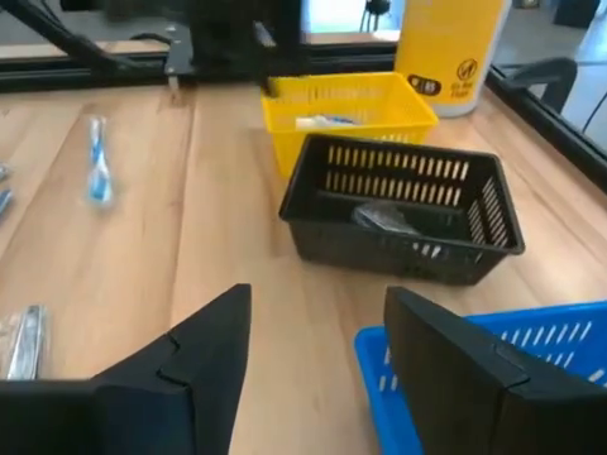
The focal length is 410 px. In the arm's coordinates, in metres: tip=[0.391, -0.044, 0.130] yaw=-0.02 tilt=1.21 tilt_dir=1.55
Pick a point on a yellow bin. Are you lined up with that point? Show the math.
Yellow bin: at (348, 113)
Where the gripper would land if lowered straight down: below the picture
Gap right in the picture ~ 0.058 m
Gap up in the picture ~ 0.355 m
Picture right, in the arm's axes = (cos(yaw), sin(yaw)) = (cos(-0.02), sin(-0.02)) = (1.000, -0.020)
Picture up, in the arm's axes = (-sin(yaw), cos(yaw)) = (0.020, 1.000)
Move = gap right * picture right + gap up * picture up = 0.058 * (1.000, -0.020) + 0.355 * (0.020, 1.000) = (0.065, 0.354) m
Goal = tip + move = (0.391, -0.044) + (0.065, 0.354) = (0.456, 0.310) m
Distance to move = sqrt(0.065**2 + 0.354**2) = 0.360 m
Lined up (within 0.02 m)? 0.360 >= 0.02, so no
